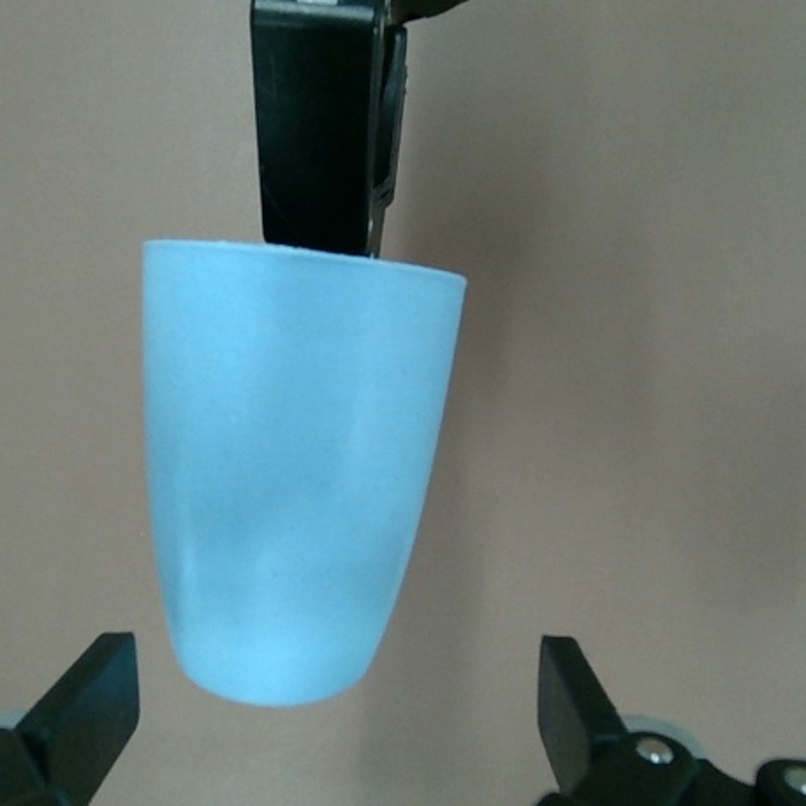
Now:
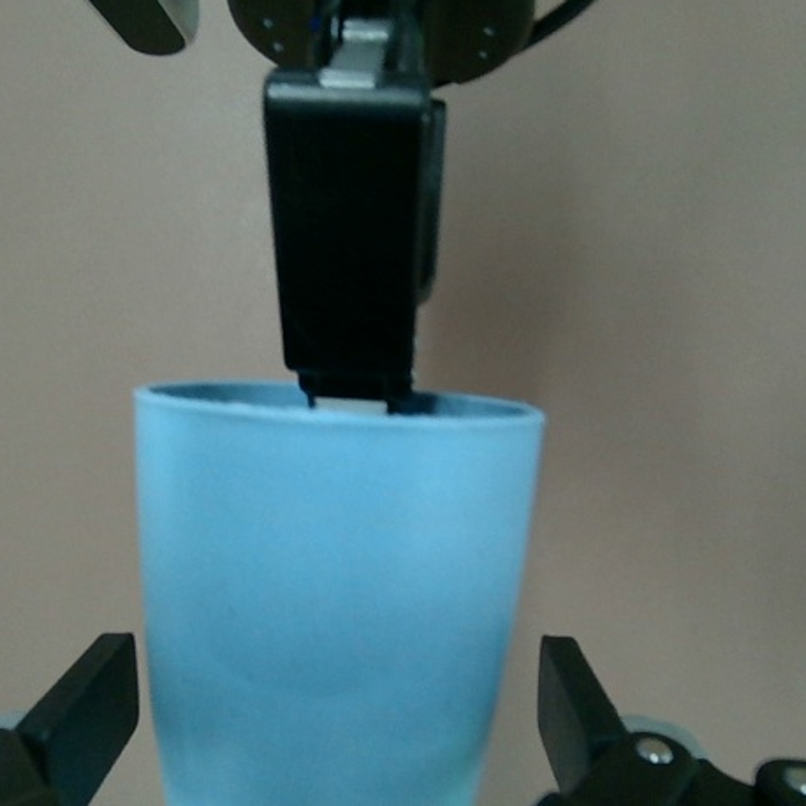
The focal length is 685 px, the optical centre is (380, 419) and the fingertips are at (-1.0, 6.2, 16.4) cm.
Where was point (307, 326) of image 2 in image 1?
[281, 202]
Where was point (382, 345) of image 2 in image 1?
[342, 225]
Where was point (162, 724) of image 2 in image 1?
[164, 560]
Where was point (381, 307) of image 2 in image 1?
[341, 191]
